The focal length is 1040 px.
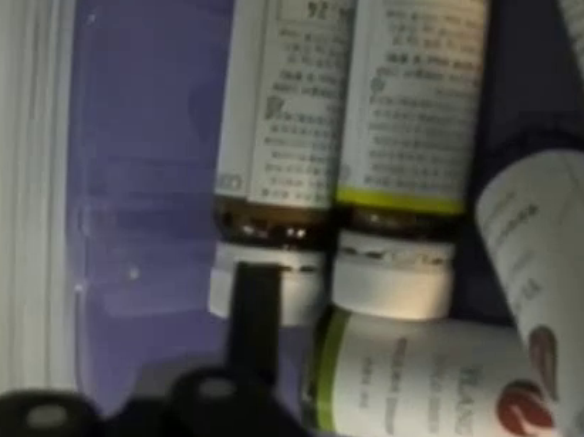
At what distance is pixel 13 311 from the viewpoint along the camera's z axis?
23.3 cm

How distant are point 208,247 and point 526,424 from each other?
0.076 metres

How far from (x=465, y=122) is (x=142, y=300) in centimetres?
8.1

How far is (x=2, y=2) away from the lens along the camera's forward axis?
0.762 feet

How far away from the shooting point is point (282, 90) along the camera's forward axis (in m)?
0.187

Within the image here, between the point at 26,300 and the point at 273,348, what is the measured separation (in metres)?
0.112

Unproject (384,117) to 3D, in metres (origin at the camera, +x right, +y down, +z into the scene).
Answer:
(0.016, -0.018, 0.181)

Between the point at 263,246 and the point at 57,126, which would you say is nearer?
the point at 263,246

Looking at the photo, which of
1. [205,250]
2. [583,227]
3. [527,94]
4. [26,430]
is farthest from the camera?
[205,250]

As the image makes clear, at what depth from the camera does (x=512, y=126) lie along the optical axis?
19.1cm

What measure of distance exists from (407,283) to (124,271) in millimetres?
69

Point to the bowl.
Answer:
(47, 170)

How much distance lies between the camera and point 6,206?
233 millimetres

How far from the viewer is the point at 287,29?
0.613ft

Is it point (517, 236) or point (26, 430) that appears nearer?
point (26, 430)

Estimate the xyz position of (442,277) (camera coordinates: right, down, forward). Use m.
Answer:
(0.027, 0.010, 0.184)

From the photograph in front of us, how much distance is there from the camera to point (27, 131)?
0.757 ft

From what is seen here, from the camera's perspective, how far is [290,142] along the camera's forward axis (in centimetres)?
18.8
